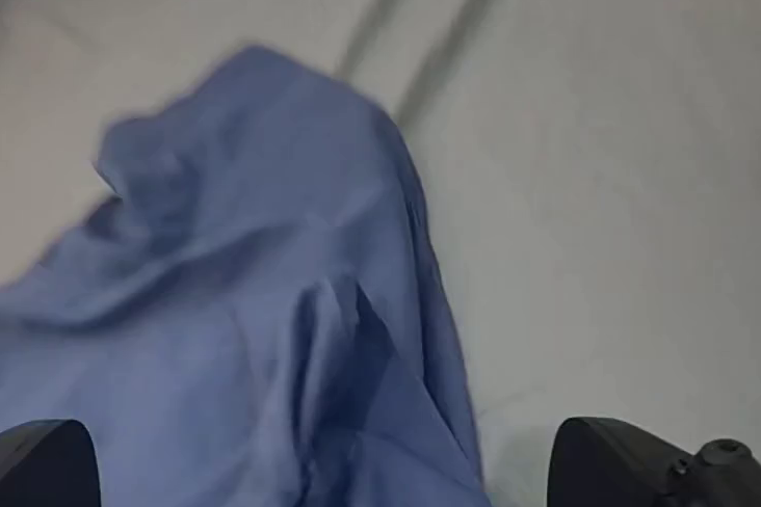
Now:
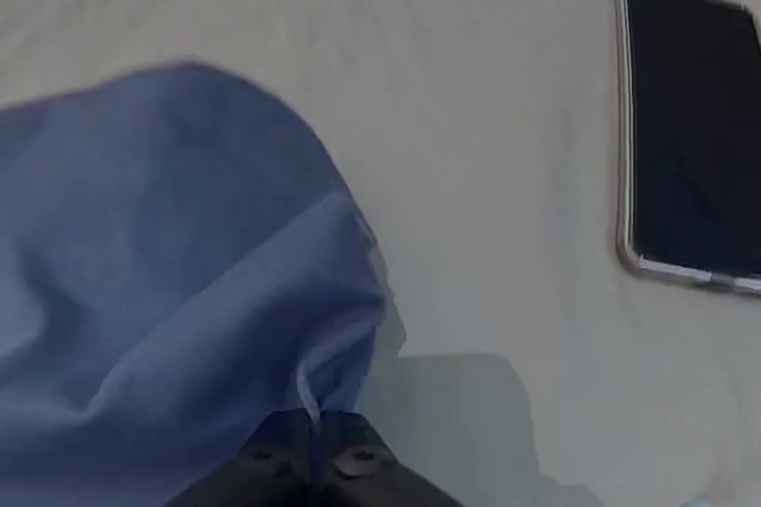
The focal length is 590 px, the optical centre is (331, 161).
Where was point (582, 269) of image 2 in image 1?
out of view
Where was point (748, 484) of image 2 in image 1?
out of view
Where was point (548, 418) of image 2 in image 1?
out of view
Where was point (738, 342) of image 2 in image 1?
out of view
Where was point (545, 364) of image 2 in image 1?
out of view
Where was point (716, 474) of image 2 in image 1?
out of view
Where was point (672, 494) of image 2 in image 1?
out of view
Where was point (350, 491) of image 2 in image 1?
on the gripper
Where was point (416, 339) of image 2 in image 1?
out of view
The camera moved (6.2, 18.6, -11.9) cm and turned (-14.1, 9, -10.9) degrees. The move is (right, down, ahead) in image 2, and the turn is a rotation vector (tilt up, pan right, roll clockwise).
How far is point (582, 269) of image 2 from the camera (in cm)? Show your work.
Same point in image 1: out of view, so can't triangulate
Depth by eye ≈ 18.6 cm
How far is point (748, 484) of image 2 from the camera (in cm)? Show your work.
Same point in image 1: out of view, so can't triangulate
Depth by eye ≈ 13.3 cm
